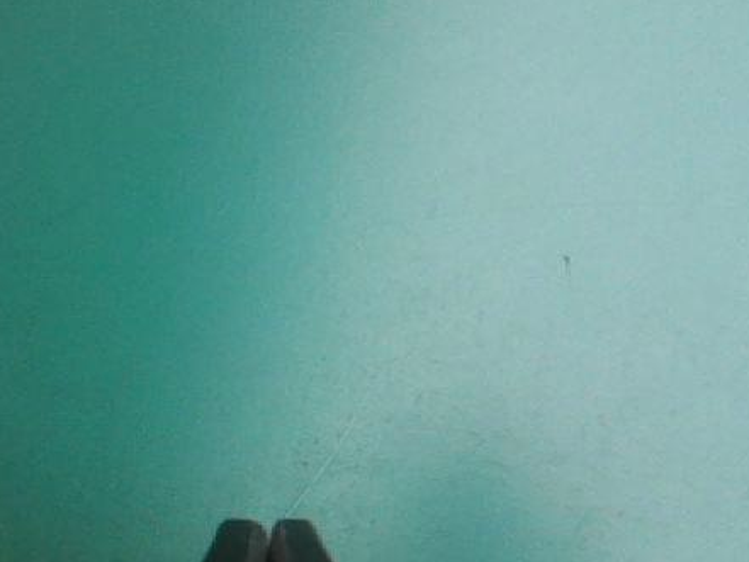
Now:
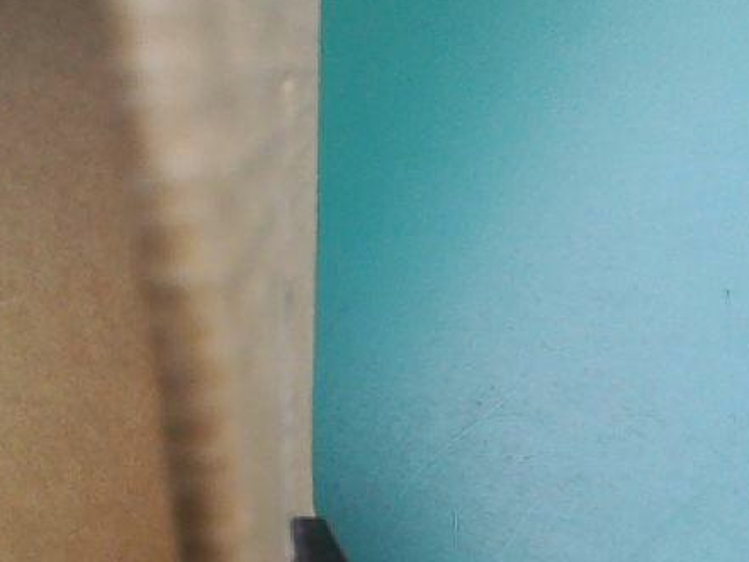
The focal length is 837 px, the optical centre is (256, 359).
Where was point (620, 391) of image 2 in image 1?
[465, 414]
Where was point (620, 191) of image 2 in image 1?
[415, 154]
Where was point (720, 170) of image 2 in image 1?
[527, 100]
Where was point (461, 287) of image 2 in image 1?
[257, 322]
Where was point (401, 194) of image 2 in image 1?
[161, 216]
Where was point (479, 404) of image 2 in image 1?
[309, 468]
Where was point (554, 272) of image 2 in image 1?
[360, 278]
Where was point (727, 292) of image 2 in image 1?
[564, 259]
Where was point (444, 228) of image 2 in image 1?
[221, 249]
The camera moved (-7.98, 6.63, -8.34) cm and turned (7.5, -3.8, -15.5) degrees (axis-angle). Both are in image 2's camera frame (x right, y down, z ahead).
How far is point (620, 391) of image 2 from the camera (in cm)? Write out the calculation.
Same point in image 1: (465, 414)
Lens distortion: small
With the camera's turn undone = (465, 414) rotated by (-7.5, 3.8, 15.5) degrees = (491, 591)
Disparity in y = 591 - 391 = 200 px
Pixels from centre = 591 - 359 = 232 px
Depth = (focal length · move down - pixels from centre · move ahead) / disparity = (837 · 6.63 - 232 · (-8.34)) / 200 = (5549.31 - (-1934.88)) / 200 = 7484.19 / 200 = 37.4 cm
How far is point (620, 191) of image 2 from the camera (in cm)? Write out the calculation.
Same point in image 1: (415, 154)
Lens distortion: small
With the camera's turn undone = (415, 154) rotated by (-7.5, 3.8, 15.5) degrees = (504, 320)
Disparity in y = 320 - 191 = 129 px
Pixels from centre = 320 - 359 = -39 px
Depth = (focal length · move down - pixels from centre · move ahead) / disparity = (837 · 6.63 - (-39) · (-8.34)) / 129 = (5549.31 - 325.26) / 129 = 5224.05 / 129 = 40.5 cm
